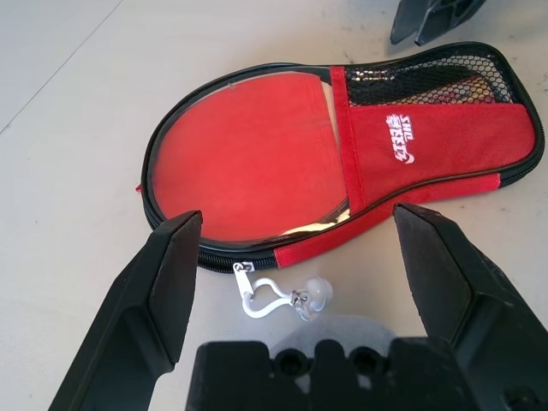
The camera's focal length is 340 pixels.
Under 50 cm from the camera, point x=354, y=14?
Yes.

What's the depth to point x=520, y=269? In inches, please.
~7.4 in.

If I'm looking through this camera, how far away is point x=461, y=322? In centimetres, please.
~7.8 cm.

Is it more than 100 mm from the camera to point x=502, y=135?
Yes.

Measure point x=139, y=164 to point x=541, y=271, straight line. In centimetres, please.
~28.8 cm.

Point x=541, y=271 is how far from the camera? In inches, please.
~7.3 in.

